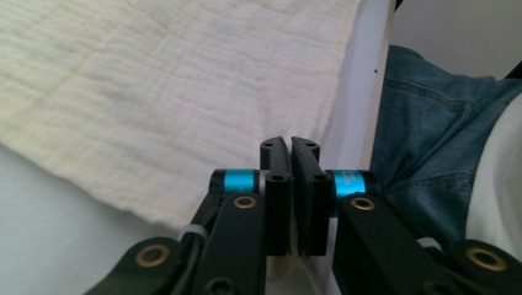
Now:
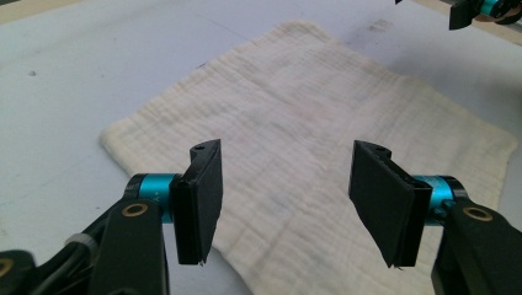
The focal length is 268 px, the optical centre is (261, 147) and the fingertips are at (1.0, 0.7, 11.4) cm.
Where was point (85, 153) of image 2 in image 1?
out of view
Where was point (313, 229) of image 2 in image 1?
[109, 65]
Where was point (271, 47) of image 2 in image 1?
out of view
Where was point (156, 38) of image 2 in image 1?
out of view
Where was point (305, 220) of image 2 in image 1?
[101, 58]
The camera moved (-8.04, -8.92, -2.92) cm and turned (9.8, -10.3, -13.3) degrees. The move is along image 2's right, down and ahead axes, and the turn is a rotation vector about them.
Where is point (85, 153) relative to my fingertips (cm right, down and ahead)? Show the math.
Match in image 1: out of view, so can't triangulate
Depth: about 20.2 cm
Right of the camera = (x - centre x) * depth / focal length = (85 - 261) * 20.2 / 268 = -13.3 cm
Down from the camera = (y - centre y) * depth / focal length = (153 - 147) * 20.2 / 268 = 0.5 cm
From the fingertips = (right, down, depth) - fingertips = (-13.3, 0.5, 20.2) - (1.0, 0.7, 11.4) = (-14.3, -0.2, 8.8) cm
If I closed now, would that point be between the fingertips? no
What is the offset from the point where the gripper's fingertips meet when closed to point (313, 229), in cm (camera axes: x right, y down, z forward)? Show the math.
Match in image 1: (109, 65)
Lens distortion: small
With the camera's turn undone = (109, 65) rotated by (-9.8, 10.3, 13.3) degrees = (187, 93)
Shift in y = 93 - 229 = -136 px
Pixels from centre = 93 - 147 = -54 px
Depth = (focal length * move down - pixels from centre * move ahead) / shift = (268 * (-8.92) - (-54) * (-2.92)) / (-136) = (-2390.56 - 157.68) / (-136) = -2548.24 / (-136) = 18.7 cm
Right of the camera = (x - centre x) * depth / focal length = (313 - 261) * 18.7 / 268 = 3.6 cm
Down from the camera = (y - centre y) * depth / focal length = (229 - 147) * 18.7 / 268 = 5.7 cm
From the fingertips = (right, down, depth) - fingertips = (3.6, 5.7, 18.7) - (1.0, 0.7, 11.4) = (2.6, 5.0, 7.3) cm
If I closed now, would that point be between the fingertips? no
